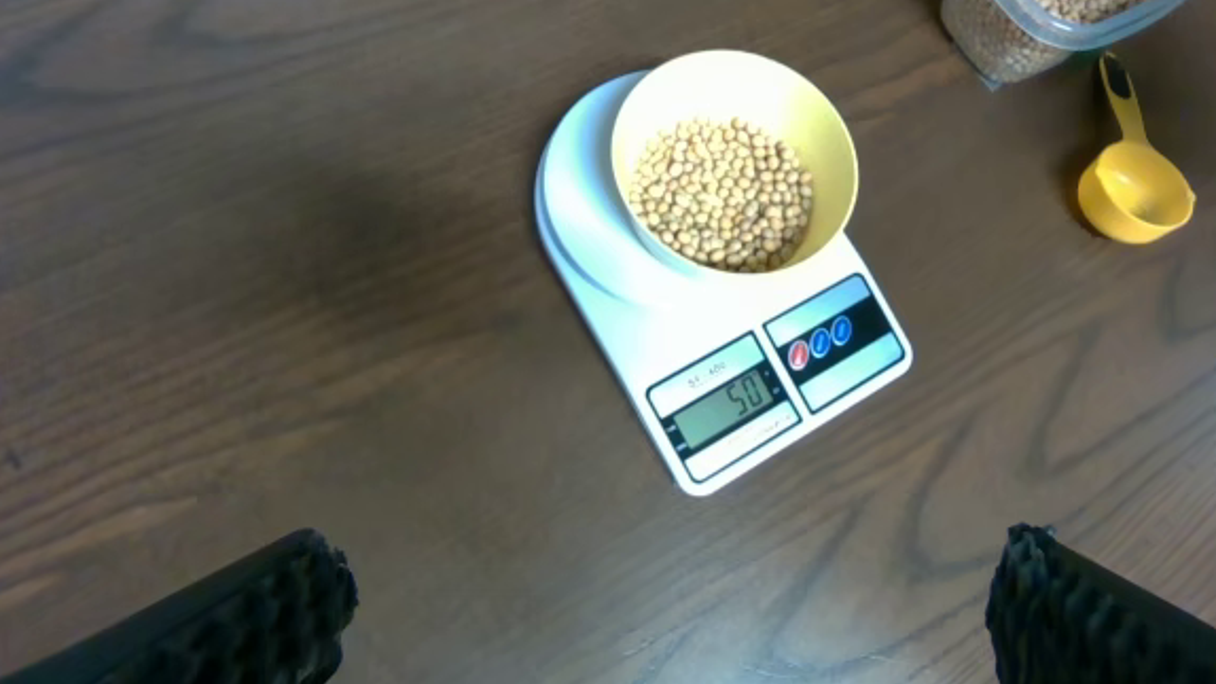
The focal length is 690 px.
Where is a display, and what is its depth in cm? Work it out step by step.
Position in the image: (740, 399)
Edge pixels: (683, 433), (763, 385)
Apparent size = √((763 - 683)² + (433 - 385)²) = 93 px
Physical size ≈ 4.9 cm
Depth = focal length × physical size / apparent size = 690 × 4.9 / 93 = 36.4 cm
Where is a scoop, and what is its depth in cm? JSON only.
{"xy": [1134, 193], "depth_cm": 43.7}
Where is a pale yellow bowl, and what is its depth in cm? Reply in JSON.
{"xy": [721, 85], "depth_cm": 35.6}
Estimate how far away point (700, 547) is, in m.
0.355
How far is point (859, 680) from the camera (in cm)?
35.0
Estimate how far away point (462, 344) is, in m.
0.365
